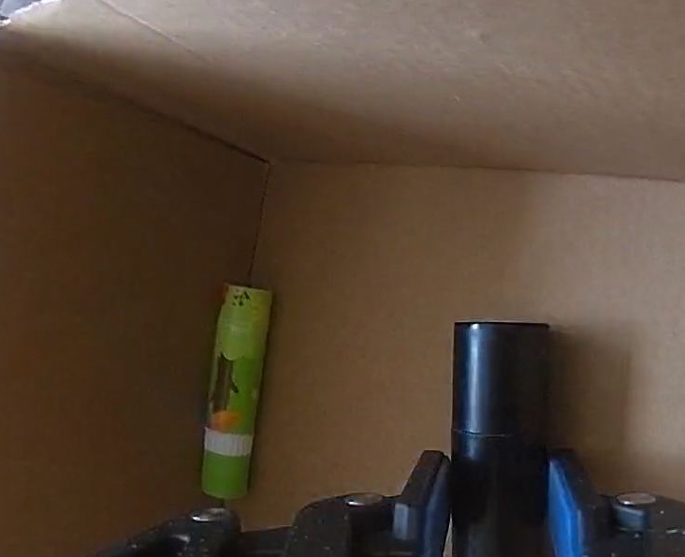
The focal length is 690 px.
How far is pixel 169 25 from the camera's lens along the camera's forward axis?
0.132m

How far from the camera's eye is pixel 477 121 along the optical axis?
15.5 cm

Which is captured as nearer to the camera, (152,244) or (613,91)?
(613,91)

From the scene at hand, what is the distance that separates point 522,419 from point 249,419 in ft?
0.365

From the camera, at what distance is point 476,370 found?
140mm

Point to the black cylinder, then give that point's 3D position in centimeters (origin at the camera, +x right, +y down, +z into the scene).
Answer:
[500,462], at (3.1, 3.8, 13.6)

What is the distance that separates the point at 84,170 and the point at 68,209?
0.011m

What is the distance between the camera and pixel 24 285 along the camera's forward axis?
16.7cm

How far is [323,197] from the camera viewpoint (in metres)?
0.224

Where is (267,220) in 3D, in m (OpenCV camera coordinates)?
(-0.026, -0.019, 0.235)

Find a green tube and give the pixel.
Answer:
(238, 416)

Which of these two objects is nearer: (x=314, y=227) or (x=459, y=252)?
(x=459, y=252)

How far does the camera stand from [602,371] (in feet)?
0.560

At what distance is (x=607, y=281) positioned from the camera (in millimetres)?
172

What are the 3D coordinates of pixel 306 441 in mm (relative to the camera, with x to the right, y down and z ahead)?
(-13, 52, 223)

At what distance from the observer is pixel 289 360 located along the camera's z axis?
22.8 cm

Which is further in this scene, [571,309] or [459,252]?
[459,252]

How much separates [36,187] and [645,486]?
173 mm

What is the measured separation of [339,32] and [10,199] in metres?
0.094

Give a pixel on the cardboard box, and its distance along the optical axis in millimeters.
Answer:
[673, 41], 95 millimeters
